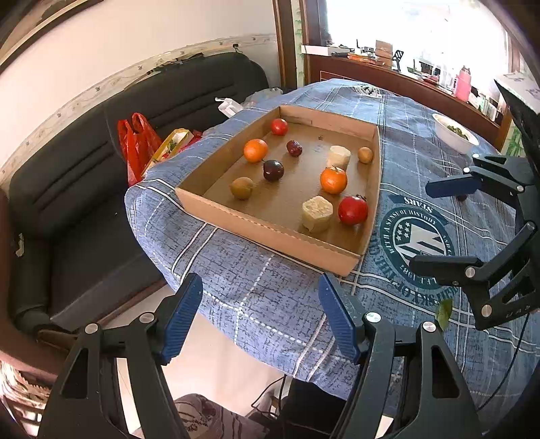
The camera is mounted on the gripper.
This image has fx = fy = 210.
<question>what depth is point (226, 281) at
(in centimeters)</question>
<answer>18.9</answer>
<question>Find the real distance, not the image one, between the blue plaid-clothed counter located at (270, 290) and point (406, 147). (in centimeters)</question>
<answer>38.6</answer>
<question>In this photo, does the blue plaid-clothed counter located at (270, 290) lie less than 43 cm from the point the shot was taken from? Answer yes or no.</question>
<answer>yes</answer>
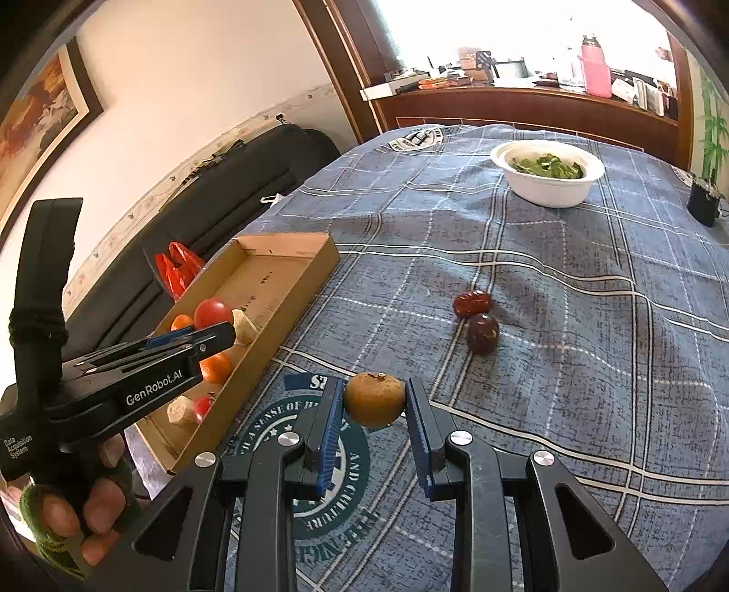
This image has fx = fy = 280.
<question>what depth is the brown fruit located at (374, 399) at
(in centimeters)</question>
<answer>10.9</answer>
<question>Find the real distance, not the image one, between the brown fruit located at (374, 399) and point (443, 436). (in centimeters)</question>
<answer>3.6</answer>
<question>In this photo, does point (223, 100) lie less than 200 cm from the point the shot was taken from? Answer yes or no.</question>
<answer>yes</answer>
